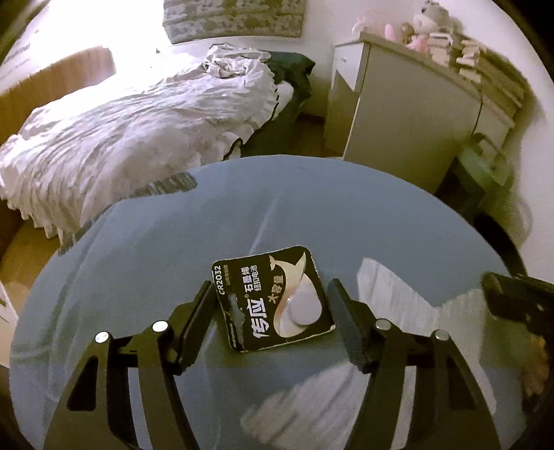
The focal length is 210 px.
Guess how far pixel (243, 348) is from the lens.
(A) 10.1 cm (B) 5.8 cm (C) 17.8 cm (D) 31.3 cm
A
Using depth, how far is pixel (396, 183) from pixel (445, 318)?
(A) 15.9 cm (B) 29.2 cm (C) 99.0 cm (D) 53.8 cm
A
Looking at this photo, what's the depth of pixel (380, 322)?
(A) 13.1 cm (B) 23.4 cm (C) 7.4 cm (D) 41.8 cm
C
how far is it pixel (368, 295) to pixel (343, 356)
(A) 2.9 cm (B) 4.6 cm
B
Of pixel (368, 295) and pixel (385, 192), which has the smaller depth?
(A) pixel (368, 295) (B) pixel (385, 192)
A
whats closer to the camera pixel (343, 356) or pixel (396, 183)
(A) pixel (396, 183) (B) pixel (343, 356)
B
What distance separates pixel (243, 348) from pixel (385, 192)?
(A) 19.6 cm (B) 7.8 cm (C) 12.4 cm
A
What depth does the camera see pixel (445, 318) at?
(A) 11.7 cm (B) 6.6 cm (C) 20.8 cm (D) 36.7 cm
A
